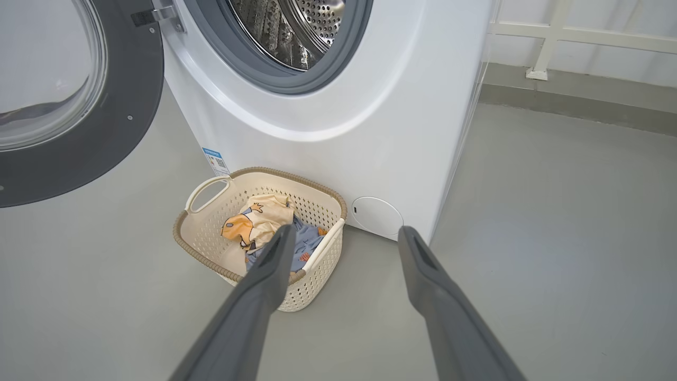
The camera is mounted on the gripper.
Operator: If I'm looking through this camera, how far away is the point at (271, 114)? A rough figure will do.
Robot: around 0.47 m
Operator: Let me check the distance from the point at (316, 93) to the point at (265, 90). A rough figure will do.
Robot: around 0.10 m
Operator: What depth does the camera see the point at (153, 158) at? A rough figure will do.
Robot: around 0.87 m
Operator: Need depth of the point at (391, 169) from the camera. A rough figure will do.
Robot: around 0.40 m
Operator: What's the depth of the point at (118, 82) in this frame? A rough figure will do.
Robot: around 0.39 m
Operator: In this picture, how far from the camera is the point at (265, 90)? A rough figure will do.
Robot: around 0.45 m
Operator: The point at (102, 344) is how far from the camera? A rough figure will do.
Robot: around 0.44 m
